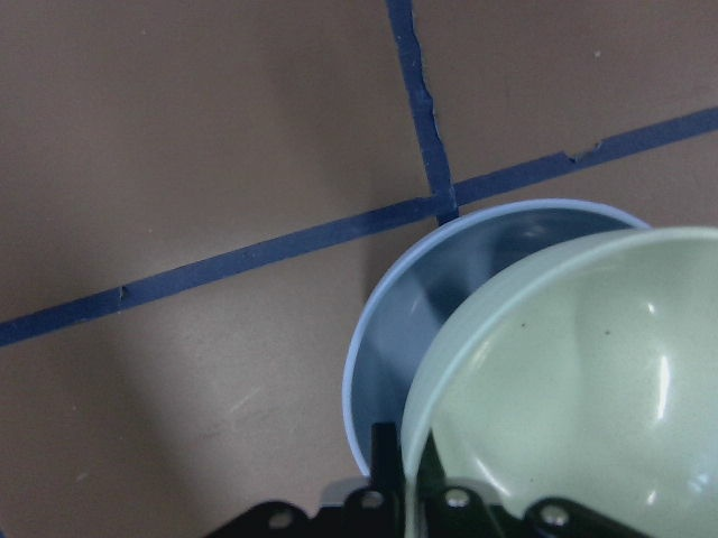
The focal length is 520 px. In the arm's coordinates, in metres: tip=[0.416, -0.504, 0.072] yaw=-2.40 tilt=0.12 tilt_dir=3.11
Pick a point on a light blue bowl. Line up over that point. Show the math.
Light blue bowl: pixel (444, 268)
Where the gripper would land: (377, 382)
Offset right in the picture ≈ 0.028 m
Offset up in the picture ≈ 0.046 m
Picture right, in the arm's axes = (cos(yaw), sin(yaw)) = (cos(-2.40), sin(-2.40)) = (-0.737, -0.675)
Picture up, in the arm's axes = (-sin(yaw), cos(yaw)) = (0.675, -0.737)
Move = offset right · picture right + offset up · picture up = 0.028 · (-0.737, -0.675) + 0.046 · (0.675, -0.737) = (0.010, -0.053) m
New position = tip + move = (0.416, -0.504) + (0.010, -0.053) = (0.426, -0.557) m
Distance to move = √(0.010² + (-0.053)²) = 0.054 m
Lined up already (within 0.02 m)? 0.054 ≥ 0.02, so no
